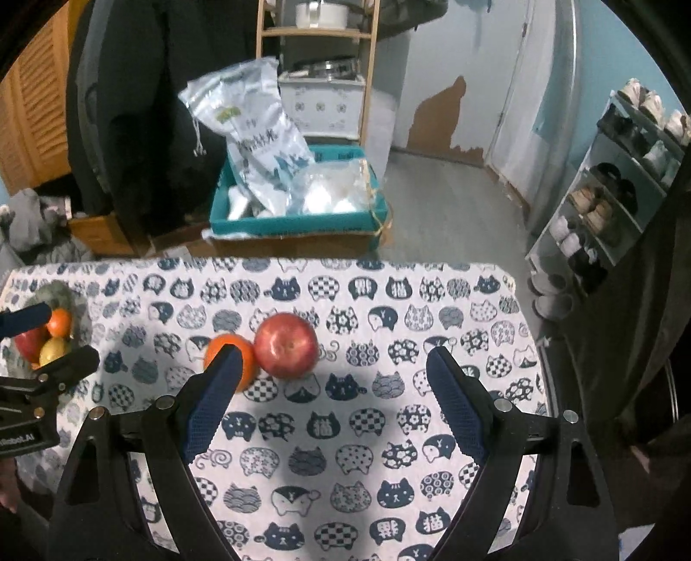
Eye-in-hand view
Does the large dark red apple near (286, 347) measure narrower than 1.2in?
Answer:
No
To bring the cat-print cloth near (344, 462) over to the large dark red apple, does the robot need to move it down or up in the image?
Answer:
Up
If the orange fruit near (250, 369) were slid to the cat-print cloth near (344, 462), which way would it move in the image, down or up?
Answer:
Down
